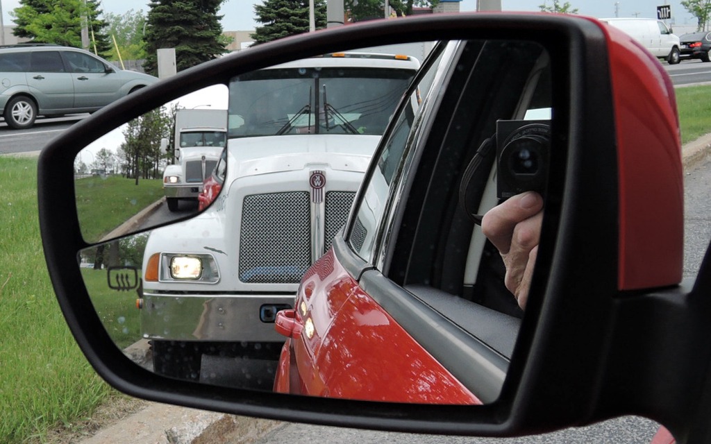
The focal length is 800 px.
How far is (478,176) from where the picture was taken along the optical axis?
1442 mm

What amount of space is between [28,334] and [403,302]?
338cm

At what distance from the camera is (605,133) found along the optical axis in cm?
82

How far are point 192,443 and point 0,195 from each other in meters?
6.54

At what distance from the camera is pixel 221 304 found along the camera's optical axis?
7.09 ft

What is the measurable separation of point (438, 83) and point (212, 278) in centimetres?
126

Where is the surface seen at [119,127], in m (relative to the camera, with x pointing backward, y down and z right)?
(-1.43, -0.17, -0.42)

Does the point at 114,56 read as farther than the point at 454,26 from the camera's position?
Yes

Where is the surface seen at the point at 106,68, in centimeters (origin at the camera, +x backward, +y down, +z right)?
(-2364, -457, -739)

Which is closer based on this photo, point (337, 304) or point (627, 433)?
point (337, 304)

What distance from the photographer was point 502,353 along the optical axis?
1127 mm

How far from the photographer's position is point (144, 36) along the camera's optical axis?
132 ft

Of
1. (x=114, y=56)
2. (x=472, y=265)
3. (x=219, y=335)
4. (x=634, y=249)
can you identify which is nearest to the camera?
(x=634, y=249)

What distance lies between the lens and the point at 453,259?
5.23ft

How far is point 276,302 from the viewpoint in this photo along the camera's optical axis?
209 centimetres

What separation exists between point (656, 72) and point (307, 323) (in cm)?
114

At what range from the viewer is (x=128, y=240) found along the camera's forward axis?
5.65 ft

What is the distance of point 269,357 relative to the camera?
167cm

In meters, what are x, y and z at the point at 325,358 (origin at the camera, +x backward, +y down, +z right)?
(-1.60, 0.27, -0.06)

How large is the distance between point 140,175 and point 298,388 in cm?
69

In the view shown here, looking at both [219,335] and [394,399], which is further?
[219,335]

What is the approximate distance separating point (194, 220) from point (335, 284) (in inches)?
24.7

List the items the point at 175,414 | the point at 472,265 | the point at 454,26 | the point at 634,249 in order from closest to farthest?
1. the point at 634,249
2. the point at 454,26
3. the point at 472,265
4. the point at 175,414
